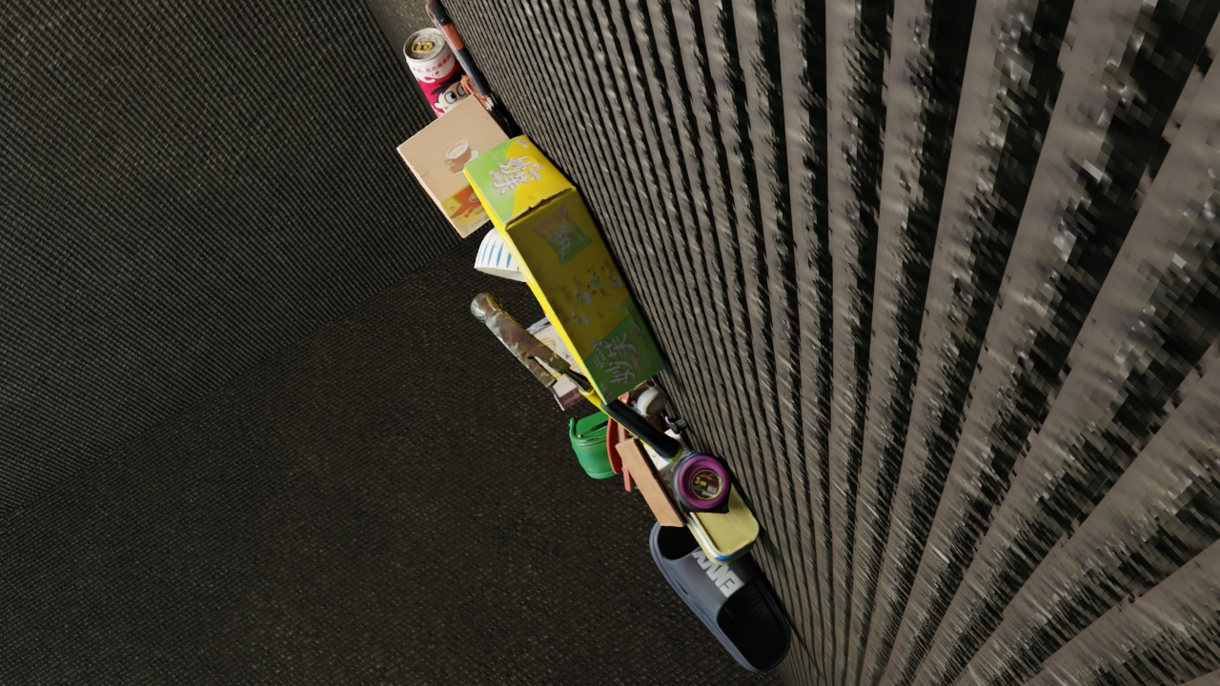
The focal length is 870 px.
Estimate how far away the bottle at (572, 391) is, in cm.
101.4
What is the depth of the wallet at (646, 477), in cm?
90.3
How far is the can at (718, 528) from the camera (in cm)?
88.1
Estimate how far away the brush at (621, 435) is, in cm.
113.8
